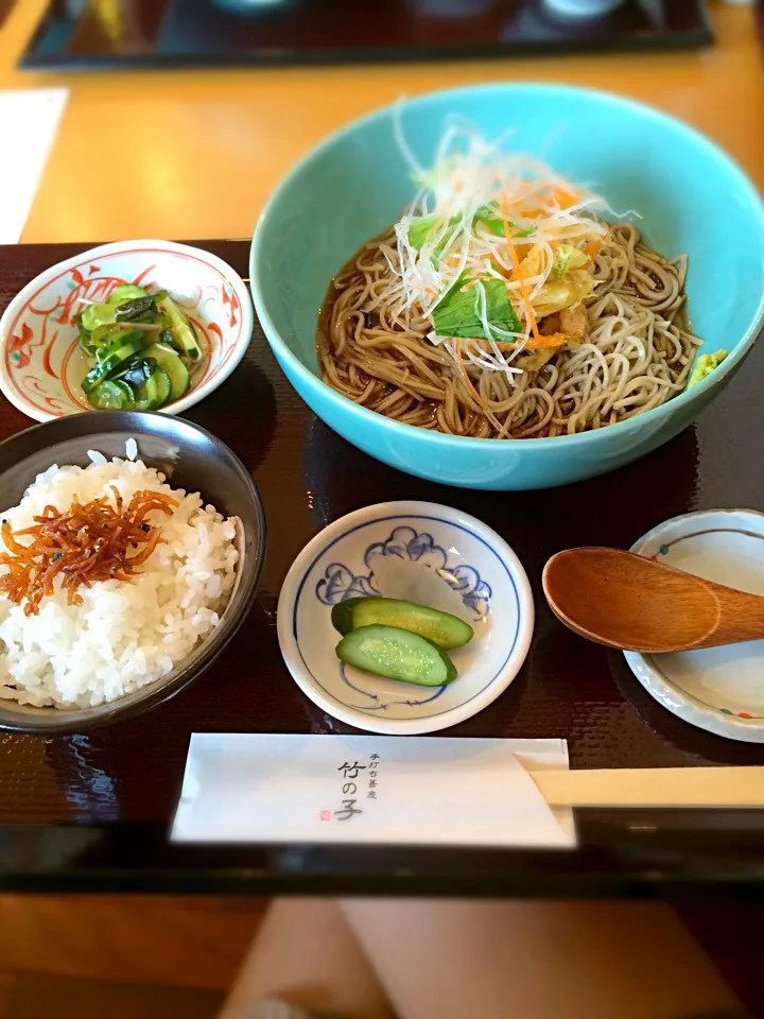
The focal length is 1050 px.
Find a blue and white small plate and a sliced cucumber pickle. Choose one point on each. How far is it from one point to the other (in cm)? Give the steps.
Blue and white small plate: at (393, 572), depth ≈ 40.8 cm
Sliced cucumber pickle: at (403, 619), depth ≈ 38.6 cm
Offset across the image ≈ 1.6 cm
Depth offset = 40.8 - 38.6 = 2.2 cm
Straight-line distance = √(offset across the image² + depth offset²) = √(1.6² + 2.2²) = 2.7 cm
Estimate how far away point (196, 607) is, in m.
0.381
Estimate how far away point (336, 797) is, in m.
0.351
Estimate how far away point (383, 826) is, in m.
0.345
